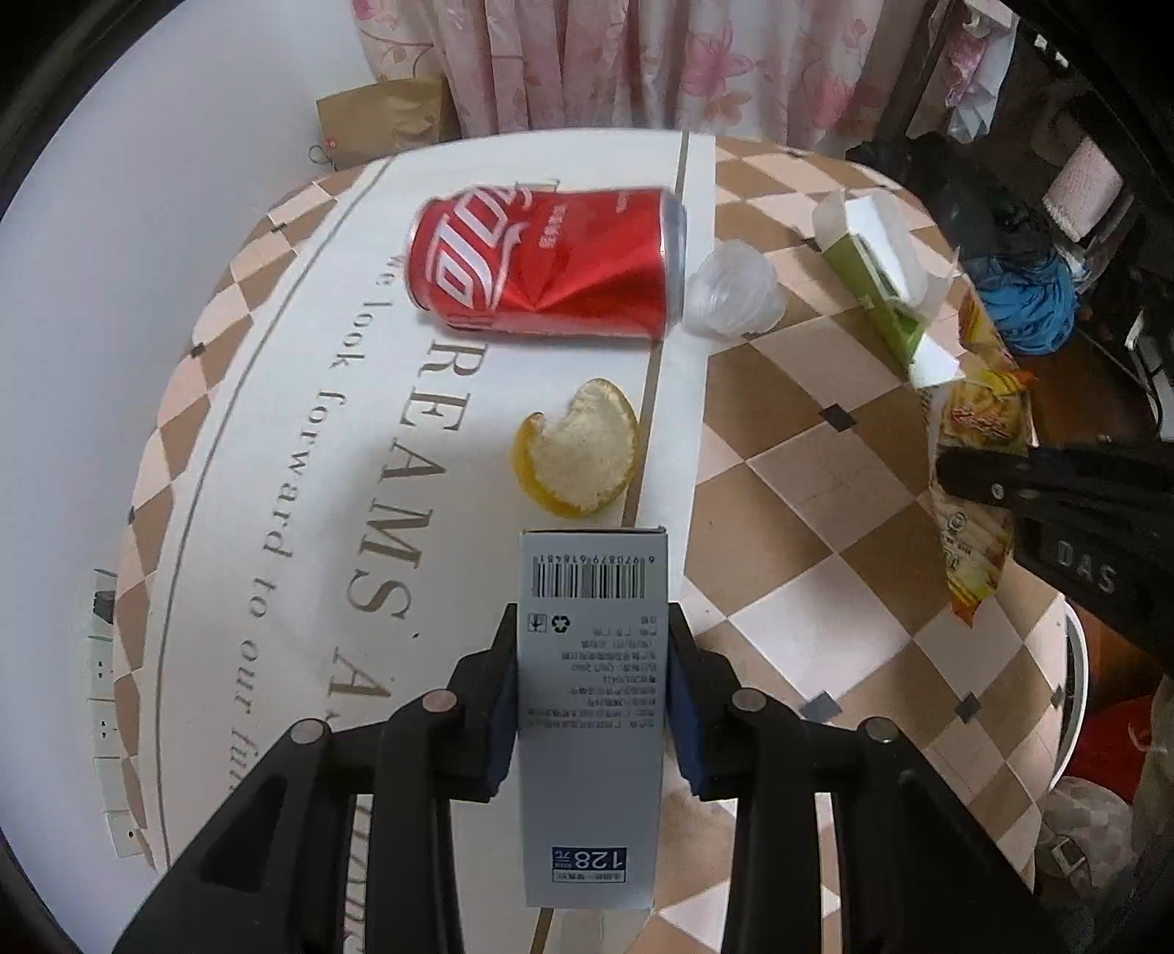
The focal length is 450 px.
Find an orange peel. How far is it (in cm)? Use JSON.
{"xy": [580, 459], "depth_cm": 15.3}
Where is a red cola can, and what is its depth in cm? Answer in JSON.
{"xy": [547, 261], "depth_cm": 14.4}
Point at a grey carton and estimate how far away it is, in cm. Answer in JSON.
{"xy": [591, 705], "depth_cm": 9.1}
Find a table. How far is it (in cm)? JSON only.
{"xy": [771, 514], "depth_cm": 15.8}
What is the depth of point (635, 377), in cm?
17.8
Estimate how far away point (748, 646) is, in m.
0.14
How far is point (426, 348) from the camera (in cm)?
18.8
